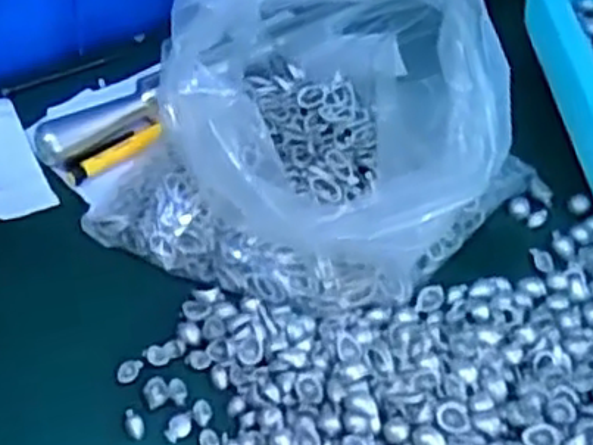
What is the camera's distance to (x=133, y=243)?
1.353ft

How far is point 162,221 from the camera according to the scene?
0.404 meters

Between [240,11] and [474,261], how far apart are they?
15.5 centimetres

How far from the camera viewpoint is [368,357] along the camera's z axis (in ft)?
1.252

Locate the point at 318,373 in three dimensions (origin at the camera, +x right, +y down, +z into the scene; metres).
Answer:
(0.007, 0.060, 0.380)

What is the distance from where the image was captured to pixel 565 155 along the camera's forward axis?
52.0cm

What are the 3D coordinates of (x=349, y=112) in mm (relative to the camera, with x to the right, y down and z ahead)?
(22, -51, 437)

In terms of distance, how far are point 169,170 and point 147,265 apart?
4.6cm

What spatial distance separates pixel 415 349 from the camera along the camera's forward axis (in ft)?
1.264

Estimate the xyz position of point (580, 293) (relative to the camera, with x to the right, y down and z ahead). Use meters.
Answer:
(0.117, 0.030, 0.423)

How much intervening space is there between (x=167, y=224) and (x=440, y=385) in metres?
0.131

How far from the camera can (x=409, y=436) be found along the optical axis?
36.2 centimetres

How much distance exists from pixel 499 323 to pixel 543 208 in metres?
0.076

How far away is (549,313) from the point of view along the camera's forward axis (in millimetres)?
412

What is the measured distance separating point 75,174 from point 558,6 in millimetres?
243

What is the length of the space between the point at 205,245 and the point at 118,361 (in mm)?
65

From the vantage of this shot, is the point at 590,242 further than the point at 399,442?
Yes

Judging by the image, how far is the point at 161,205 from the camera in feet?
1.335

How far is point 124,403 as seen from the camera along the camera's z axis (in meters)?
0.373
